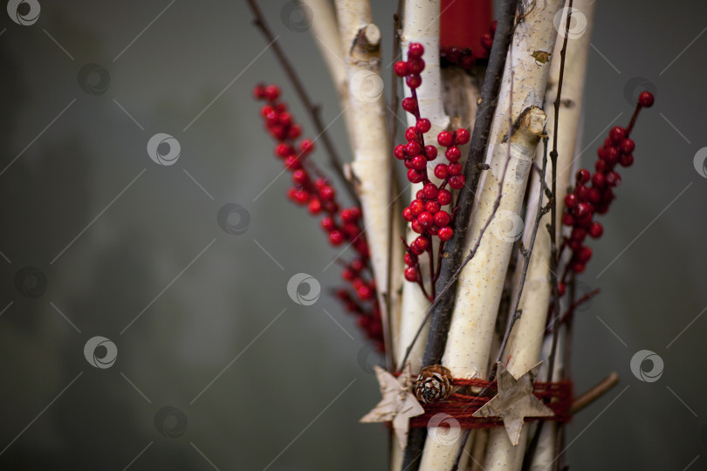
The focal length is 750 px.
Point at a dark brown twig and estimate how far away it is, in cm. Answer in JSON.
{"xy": [594, 392], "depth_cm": 65.7}
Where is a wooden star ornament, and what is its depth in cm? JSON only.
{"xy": [395, 402], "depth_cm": 58.3}
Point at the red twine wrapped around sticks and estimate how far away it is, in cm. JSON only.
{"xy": [473, 403], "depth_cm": 56.2}
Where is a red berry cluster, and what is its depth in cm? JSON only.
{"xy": [324, 205], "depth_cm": 69.0}
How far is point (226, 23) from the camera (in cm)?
89.4
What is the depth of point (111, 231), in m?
0.840
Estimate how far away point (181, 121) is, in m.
0.883
